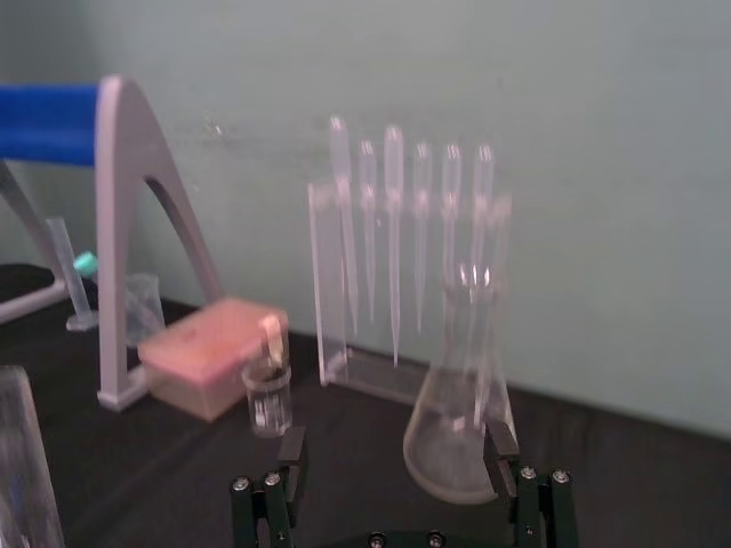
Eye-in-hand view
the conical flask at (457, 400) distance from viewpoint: 32.8 centimeters
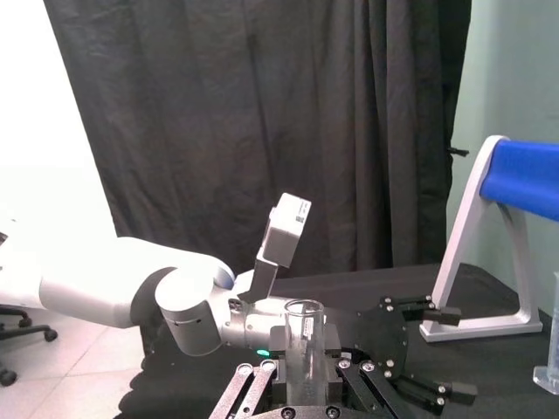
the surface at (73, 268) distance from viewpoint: 38.2 centimeters
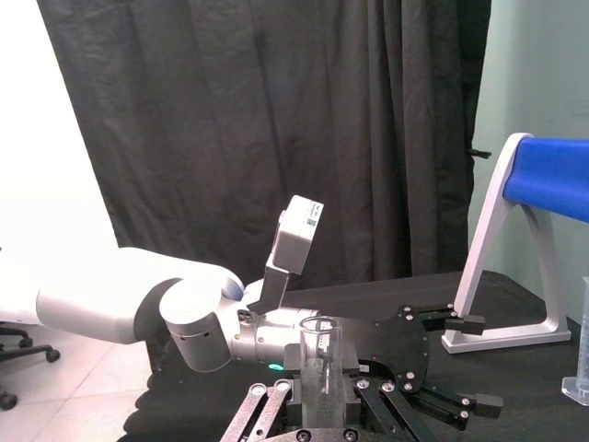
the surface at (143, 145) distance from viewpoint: 118.9 centimeters
